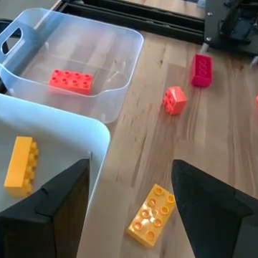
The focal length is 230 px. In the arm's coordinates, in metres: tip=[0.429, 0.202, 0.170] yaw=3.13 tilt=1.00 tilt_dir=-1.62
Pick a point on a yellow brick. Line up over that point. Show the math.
Yellow brick: at (151, 215)
Spot straight below the gripper: (112, 248)
Error right in the image ≈ 0.042 m
Error up in the image ≈ 0.030 m
Image right, in the arm's axes = (cos(yaw), sin(yaw)) = (cos(3.13), sin(3.13)) = (-1.000, 0.012)
Image up, in the arm's axes = (-sin(yaw), cos(yaw)) = (-0.012, -1.000)
Move = error right × image right + error up × image up = 0.042 × (-1.000, 0.012) + 0.030 × (-0.012, -1.000) = (-0.042, -0.029) m
New position = tip + move = (0.429, 0.202) + (-0.042, -0.029) = (0.387, 0.173) m
Length of the move = √((-0.042)² + (-0.029)²) = 0.051 m
Lined up before moving (within 0.02 m)? 0.051 ≥ 0.02, so no
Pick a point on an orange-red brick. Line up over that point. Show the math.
Orange-red brick: at (72, 80)
Spot straight below the gripper: (112, 248)
Error right in the image ≈ -0.065 m
Error up in the image ≈ 0.224 m
Image right, in the arm's axes = (cos(yaw), sin(yaw)) = (cos(3.13), sin(3.13)) = (-1.000, 0.012)
Image up, in the arm's axes = (-sin(yaw), cos(yaw)) = (-0.012, -1.000)
Move = error right × image right + error up × image up = -0.065 × (-1.000, 0.012) + 0.224 × (-0.012, -1.000) = (0.062, -0.225) m
New position = tip + move = (0.429, 0.202) + (0.062, -0.225) = (0.491, -0.023) m
Length of the move = √(0.062² + (-0.225)²) = 0.233 m
Lined up before moving (within 0.02 m)? 0.233 ≥ 0.02, so no
